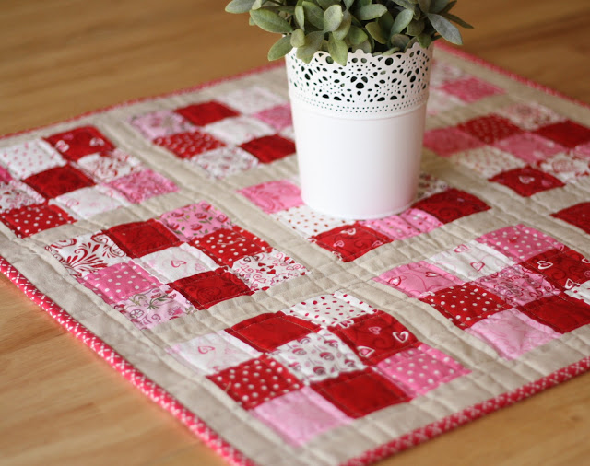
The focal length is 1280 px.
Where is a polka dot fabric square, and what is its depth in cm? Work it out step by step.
Location: (255, 381)
Endpoints: (209, 379), (297, 380)
Apparent size = sqrt((297 - 209)^2 + (380 - 379)^2) = 88 px
Actual size: about 6.2 cm
Distance = focal length * actual size / apparent size = 1280 * 6.2 / 88 = 90.2 cm
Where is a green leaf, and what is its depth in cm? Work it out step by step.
Location: (270, 21)
Endpoints: (250, 13), (292, 29)
Apparent size = sqrt((292 - 250)^2 + (29 - 13)^2) = 45 px
Actual size: about 3.5 cm
Distance = focal length * actual size / apparent size = 1280 * 3.5 / 45 = 99.6 cm
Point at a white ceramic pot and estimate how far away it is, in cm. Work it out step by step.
Location: (359, 131)
Endpoints: (351, 217), (366, 53)
Apparent size = sqrt((366 - 351)^2 + (217 - 53)^2) = 165 px
Actual size: about 13.6 cm
Distance = focal length * actual size / apparent size = 1280 * 13.6 / 165 = 105.5 cm
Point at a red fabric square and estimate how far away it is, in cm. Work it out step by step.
Location: (360, 392)
Endpoints: (312, 388), (408, 397)
Apparent size = sqrt((408 - 312)^2 + (397 - 388)^2) = 96 px
Actual size: about 6.8 cm
Distance = focal length * actual size / apparent size = 1280 * 6.8 / 96 = 90.7 cm
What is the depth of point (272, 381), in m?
0.910
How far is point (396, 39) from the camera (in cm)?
100.9
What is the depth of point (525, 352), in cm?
93.8
